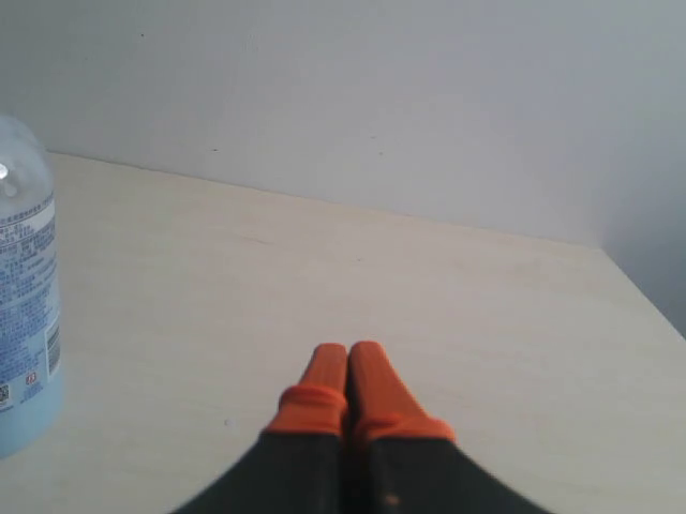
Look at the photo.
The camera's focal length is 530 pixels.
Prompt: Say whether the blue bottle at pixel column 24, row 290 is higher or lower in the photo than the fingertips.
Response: higher

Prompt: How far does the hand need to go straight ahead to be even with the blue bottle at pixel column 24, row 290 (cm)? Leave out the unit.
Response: 13.1

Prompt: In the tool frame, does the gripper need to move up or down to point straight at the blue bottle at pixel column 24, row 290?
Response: down

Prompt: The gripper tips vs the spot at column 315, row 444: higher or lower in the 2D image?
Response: higher

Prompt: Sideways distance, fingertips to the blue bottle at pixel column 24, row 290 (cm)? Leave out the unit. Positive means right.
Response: -15.2

